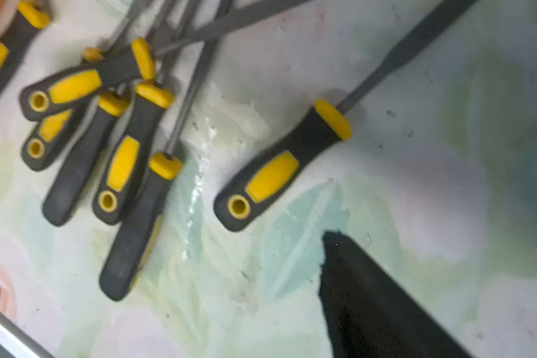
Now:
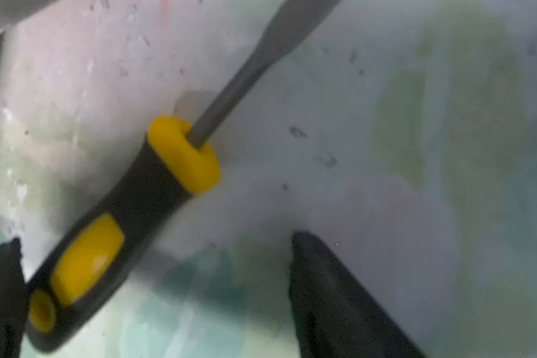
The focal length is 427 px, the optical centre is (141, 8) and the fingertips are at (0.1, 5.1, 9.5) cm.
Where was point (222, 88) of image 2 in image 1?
[358, 84]
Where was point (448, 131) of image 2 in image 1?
[482, 122]
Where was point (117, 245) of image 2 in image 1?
[294, 167]
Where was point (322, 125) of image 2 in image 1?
[406, 110]
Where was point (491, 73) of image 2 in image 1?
[508, 90]
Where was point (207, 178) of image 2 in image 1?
[347, 133]
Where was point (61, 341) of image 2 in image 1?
[245, 226]
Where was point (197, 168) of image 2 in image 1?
[343, 126]
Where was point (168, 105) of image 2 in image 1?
[313, 89]
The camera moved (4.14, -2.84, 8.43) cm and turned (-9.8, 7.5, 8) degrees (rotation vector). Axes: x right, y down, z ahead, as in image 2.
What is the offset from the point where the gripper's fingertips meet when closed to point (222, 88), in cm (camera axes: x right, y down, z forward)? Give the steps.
Same point in image 1: (358, 84)
Lens distortion: small
Without the rotation = (358, 84) rotated by (9.8, -7.5, -8) degrees = (293, -17)
Disparity in y = -17 - 88 = -105 px
Pixels from centre = -17 - 8 = -25 px
Depth = (focal length · move down - pixels from centre · move ahead) / disparity = (427 · (-2.84) - (-25) · 8.43) / (-105) = (-1212.68 - (-210.75)) / (-105) = -1001.93 / (-105) = 9.5 cm
Right of the camera ≈ 1.8 cm
Down from the camera ≈ 1.6 cm
From the fingertips = (right, down, depth) - fingertips = (1.8, 1.6, 9.5) - (0.1, 5.1, 9.5) = (1.7, -3.5, 0.0) cm
Between the fingers? no
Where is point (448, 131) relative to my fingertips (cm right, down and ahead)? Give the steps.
Same point in image 1: (482, 122)
Lens distortion: small
Without the rotation = (482, 122) rotated by (9.8, -7.5, -8) degrees = (399, 1)
Disparity in y = 1 - 131 = -130 px
Pixels from centre = 1 - 8 = -7 px
Depth = (focal length · move down - pixels from centre · move ahead) / disparity = (427 · (-2.84) - (-7) · 8.43) / (-130) = (-1212.68 - (-59.01)) / (-130) = -1153.67 / (-130) = 8.9 cm
Right of the camera ≈ 6.4 cm
Down from the camera ≈ 2.4 cm
From the fingertips = (right, down, depth) - fingertips = (6.4, 2.4, 8.9) - (0.1, 5.1, 9.5) = (6.3, -2.7, -0.6) cm
Between the fingers? no
